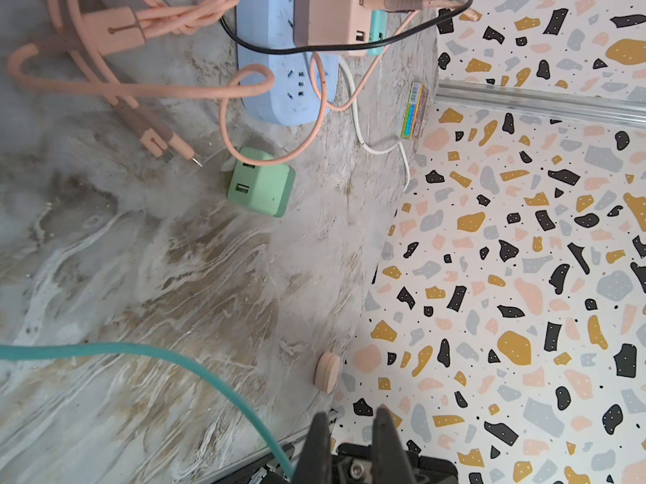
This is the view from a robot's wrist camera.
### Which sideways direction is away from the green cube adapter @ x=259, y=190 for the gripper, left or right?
right

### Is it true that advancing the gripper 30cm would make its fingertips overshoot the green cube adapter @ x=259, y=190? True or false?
true

